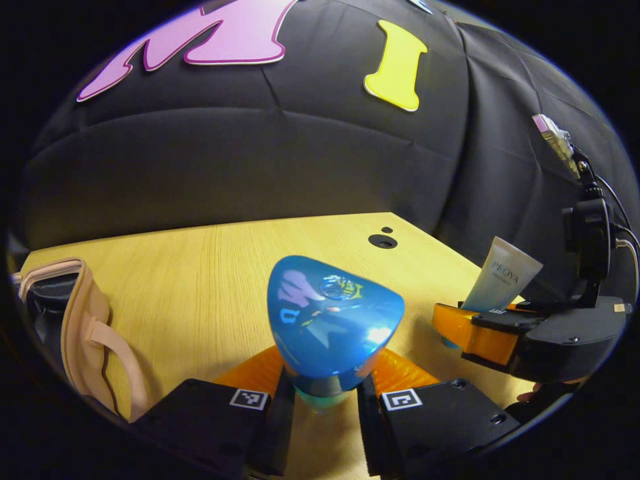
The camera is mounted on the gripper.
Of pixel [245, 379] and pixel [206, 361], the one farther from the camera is pixel [206, 361].
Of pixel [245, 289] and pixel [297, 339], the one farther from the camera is pixel [245, 289].
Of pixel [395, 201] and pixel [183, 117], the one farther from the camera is pixel [395, 201].
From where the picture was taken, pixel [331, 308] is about 69 millimeters away.
